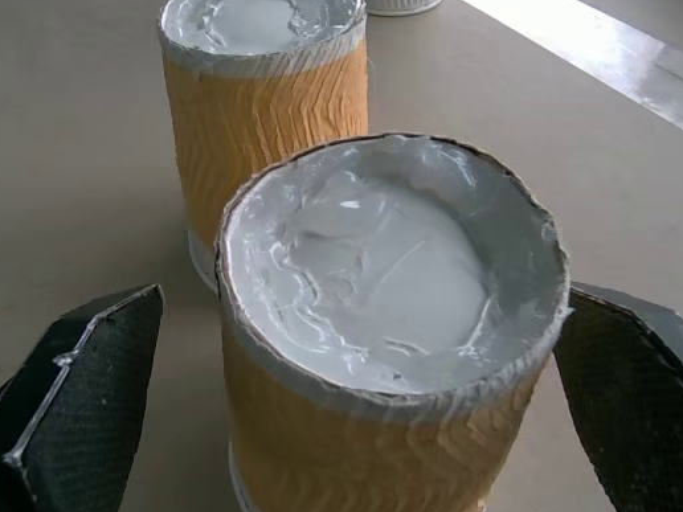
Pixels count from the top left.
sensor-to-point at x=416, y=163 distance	9.2cm
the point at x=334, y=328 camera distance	7.4cm
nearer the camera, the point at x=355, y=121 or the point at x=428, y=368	the point at x=428, y=368
